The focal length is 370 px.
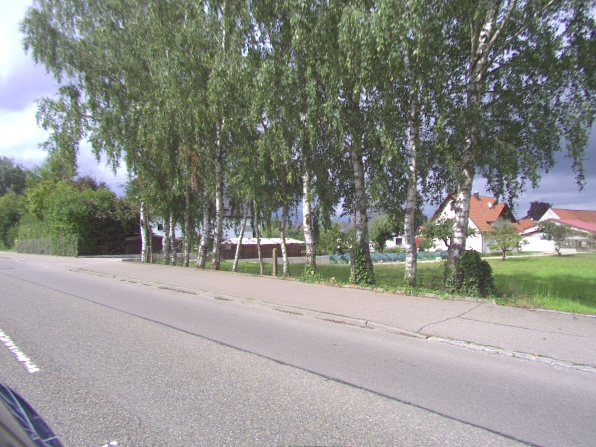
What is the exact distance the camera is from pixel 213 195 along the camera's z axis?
501 inches

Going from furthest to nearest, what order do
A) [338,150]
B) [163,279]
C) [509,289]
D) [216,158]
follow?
[216,158], [163,279], [338,150], [509,289]

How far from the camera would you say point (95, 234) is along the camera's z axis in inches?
1033

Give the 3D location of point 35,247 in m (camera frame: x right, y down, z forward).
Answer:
(-22.00, 2.00, 32.32)

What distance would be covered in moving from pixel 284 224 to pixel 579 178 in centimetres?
769

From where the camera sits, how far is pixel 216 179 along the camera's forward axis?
12962 millimetres

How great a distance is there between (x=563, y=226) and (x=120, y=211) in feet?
156

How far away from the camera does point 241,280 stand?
36.4ft

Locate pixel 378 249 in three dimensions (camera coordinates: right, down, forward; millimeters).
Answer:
(12632, 3966, 57735)

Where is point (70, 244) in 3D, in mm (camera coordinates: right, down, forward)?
(-14719, 1296, 24793)

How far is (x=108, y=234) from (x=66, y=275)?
1271 cm

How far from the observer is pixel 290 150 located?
9.15 metres

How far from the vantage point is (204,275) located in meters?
12.6

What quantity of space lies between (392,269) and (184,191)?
1776cm

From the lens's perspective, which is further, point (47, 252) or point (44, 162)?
point (44, 162)

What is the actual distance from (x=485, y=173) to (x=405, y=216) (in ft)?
6.61

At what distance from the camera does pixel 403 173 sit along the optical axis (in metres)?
8.41

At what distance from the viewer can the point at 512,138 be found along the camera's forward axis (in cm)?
827

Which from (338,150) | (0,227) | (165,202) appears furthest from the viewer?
(0,227)

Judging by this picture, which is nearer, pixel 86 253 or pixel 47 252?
pixel 86 253

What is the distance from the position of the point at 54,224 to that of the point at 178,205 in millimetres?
16264

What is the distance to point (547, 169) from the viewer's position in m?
7.58

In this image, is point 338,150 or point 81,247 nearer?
point 338,150
